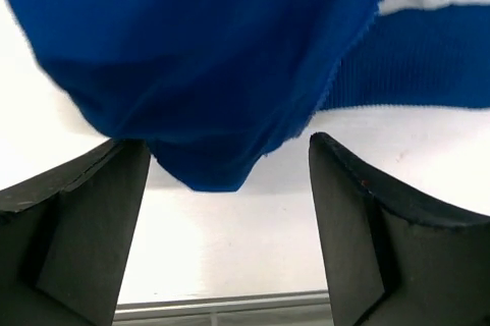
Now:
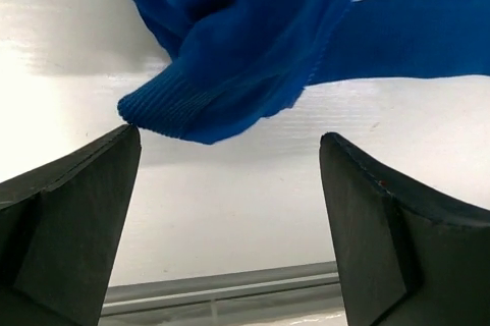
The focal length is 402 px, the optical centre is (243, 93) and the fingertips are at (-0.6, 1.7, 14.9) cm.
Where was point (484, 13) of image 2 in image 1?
out of view
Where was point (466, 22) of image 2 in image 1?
out of view
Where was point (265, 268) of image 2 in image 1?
[278, 292]
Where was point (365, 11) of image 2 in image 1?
[395, 27]
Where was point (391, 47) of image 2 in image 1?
[429, 73]
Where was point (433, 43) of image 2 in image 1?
[486, 67]
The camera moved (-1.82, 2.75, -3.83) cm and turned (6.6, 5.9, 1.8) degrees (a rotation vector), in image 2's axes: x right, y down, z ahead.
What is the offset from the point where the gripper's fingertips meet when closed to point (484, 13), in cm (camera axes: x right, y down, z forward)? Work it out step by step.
Match in image 1: out of view, so can't triangulate
Estimated depth ≈ 18.3 cm
Right of the camera = (x - centre x) × depth / focal length = (484 - 243) × 18.3 / 402 = 11.0 cm
Down from the camera = (y - centre y) × depth / focal length = (13 - 93) × 18.3 / 402 = -3.6 cm
Offset = (right, down, depth) - fingertips = (11.0, -3.6, 18.3) - (-0.6, 1.7, 14.9) = (11.6, -5.3, 3.4) cm
Is that point where the fingertips would close? no
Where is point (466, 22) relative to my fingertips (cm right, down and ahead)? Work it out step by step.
Match in image 1: out of view, so can't triangulate
Estimated depth ≈ 18.3 cm
Right of the camera ≈ 10.3 cm
Down from the camera ≈ -3.2 cm
Offset = (right, down, depth) - fingertips = (10.3, -3.2, 18.3) - (-0.6, 1.7, 14.9) = (10.9, -4.9, 3.4) cm
Is that point where the fingertips would close? no
